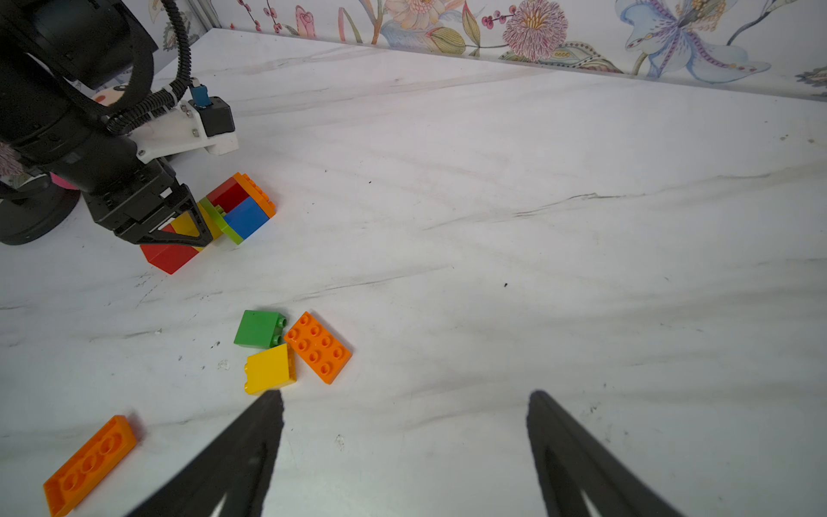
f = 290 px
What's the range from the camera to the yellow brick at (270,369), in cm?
26
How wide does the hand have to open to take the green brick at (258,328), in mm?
43
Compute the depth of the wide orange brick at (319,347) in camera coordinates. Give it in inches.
11
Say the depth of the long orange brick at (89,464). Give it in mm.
252
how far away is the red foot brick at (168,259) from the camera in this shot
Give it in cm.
33
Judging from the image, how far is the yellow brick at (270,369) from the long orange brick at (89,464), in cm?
17
